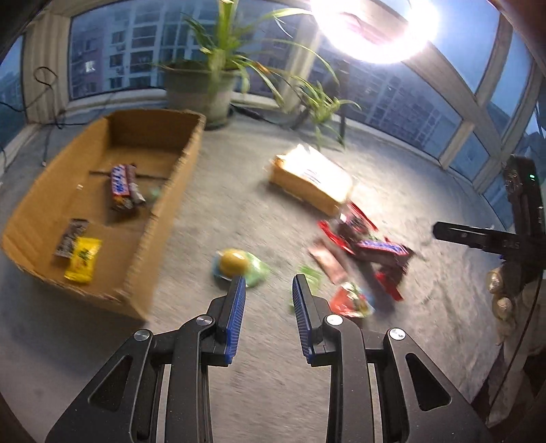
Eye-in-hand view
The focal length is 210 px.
The additional distance from the camera to the spot at pixel (288, 85), beyond the spot at pixel (94, 235), is 29.4 cm.
Of the spot at pixel (250, 392) and the spot at pixel (207, 155), the more remote from the camera is the spot at pixel (207, 155).
Comparing the spot at pixel (202, 278) and the spot at pixel (294, 107), the smaller distance from the camera belongs to the spot at pixel (202, 278).
The camera is separated from the spot at pixel (365, 213) by 31.1 cm.
